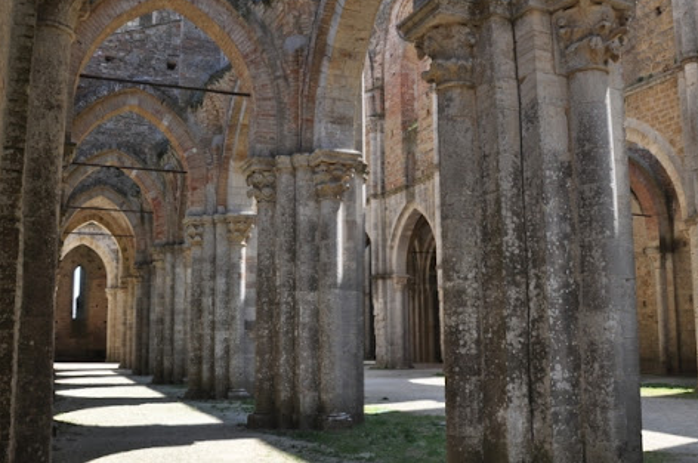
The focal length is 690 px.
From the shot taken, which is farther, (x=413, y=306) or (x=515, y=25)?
(x=413, y=306)

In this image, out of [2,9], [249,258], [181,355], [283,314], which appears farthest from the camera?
[181,355]

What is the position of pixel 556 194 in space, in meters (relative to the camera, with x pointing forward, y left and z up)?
(5.14, -1.54, 0.27)

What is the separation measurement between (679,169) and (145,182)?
1413cm

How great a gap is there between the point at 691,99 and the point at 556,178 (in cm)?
1122

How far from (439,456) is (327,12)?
6.51 metres

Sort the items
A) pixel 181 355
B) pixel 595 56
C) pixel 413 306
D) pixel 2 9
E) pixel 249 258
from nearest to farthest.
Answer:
pixel 2 9
pixel 595 56
pixel 249 258
pixel 181 355
pixel 413 306

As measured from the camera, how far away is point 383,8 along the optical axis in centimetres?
2365

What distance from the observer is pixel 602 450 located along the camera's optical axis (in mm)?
4800

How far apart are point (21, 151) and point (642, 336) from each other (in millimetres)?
19321

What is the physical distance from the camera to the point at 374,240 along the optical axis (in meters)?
24.5

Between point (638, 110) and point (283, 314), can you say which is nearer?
point (283, 314)

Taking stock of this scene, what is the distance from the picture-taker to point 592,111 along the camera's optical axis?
517cm

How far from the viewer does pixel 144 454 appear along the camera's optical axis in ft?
25.6

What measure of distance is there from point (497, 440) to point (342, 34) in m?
6.91

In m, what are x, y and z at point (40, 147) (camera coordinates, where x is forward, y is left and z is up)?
(5.20, 2.30, 0.63)

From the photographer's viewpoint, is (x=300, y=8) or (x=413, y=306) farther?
(x=413, y=306)

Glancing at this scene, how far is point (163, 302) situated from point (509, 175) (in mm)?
16626

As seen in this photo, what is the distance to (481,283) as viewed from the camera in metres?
5.29

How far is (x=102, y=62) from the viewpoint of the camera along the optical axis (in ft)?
53.5

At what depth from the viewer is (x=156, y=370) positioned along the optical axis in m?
19.5

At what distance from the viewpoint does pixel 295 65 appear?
10.6 metres

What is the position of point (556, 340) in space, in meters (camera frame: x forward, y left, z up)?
(4.94, -1.48, -0.78)
